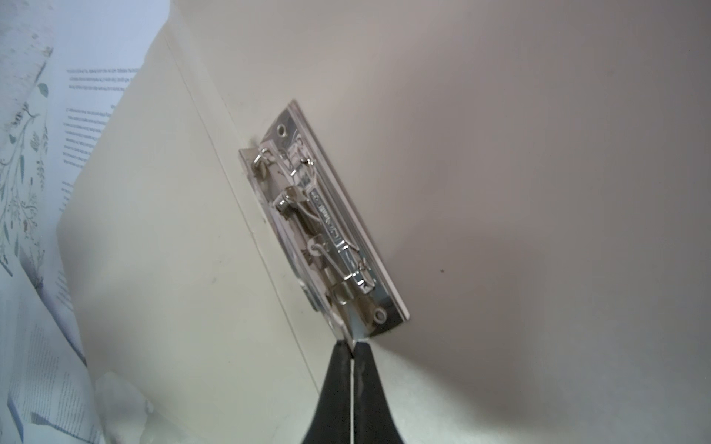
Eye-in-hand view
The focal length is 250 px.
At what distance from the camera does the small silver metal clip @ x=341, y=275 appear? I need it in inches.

4.0 inches.

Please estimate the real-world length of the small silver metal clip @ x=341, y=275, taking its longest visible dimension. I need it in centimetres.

9.6 centimetres.

